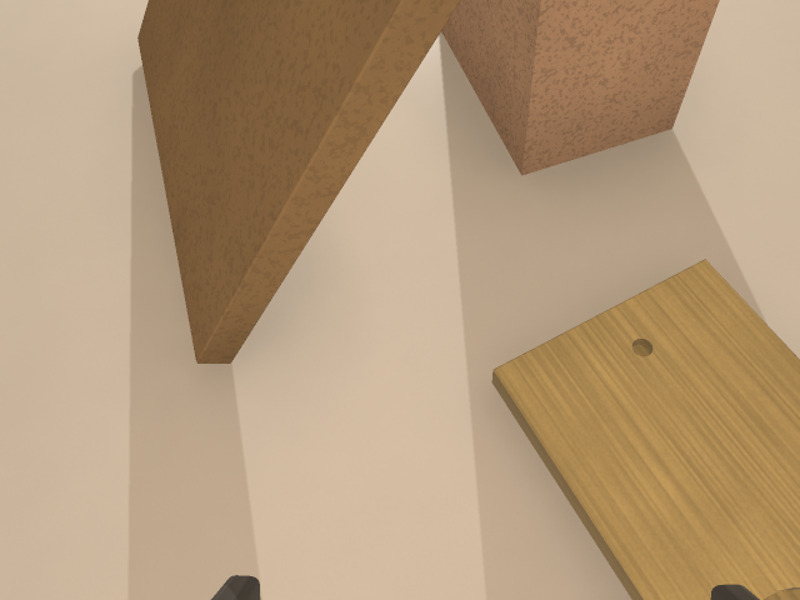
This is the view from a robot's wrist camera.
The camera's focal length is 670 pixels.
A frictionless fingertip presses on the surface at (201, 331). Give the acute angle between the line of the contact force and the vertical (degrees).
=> 54
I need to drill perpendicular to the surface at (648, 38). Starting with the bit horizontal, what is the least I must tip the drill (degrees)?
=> 0
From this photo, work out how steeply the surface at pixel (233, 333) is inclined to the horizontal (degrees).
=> 90
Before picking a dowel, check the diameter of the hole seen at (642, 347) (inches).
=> 0.2
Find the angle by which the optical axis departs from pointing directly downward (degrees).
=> 31
